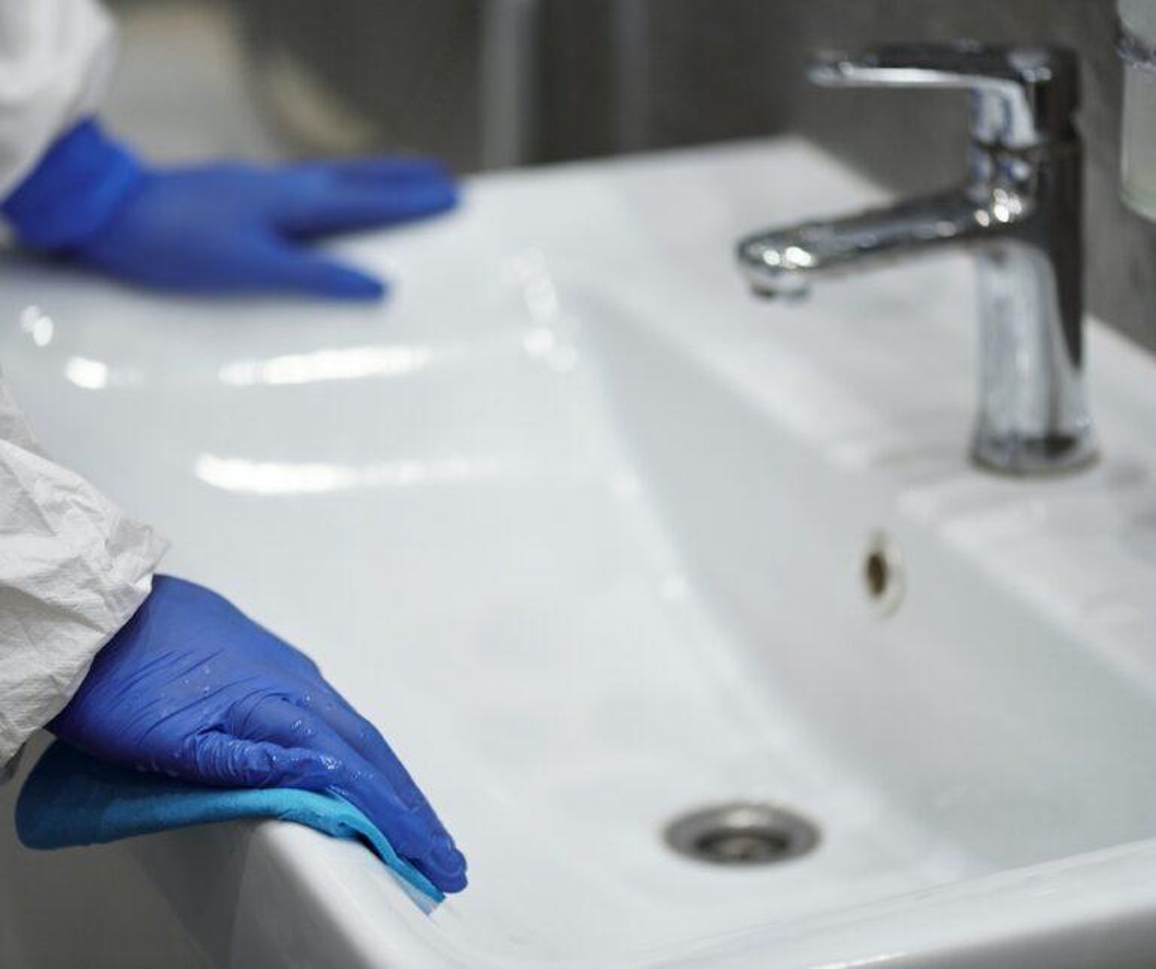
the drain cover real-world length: 0.07 metres.
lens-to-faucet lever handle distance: 1.45 metres.
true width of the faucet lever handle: 0.04 metres.
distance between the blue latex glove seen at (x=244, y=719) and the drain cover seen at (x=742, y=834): 0.30 metres.
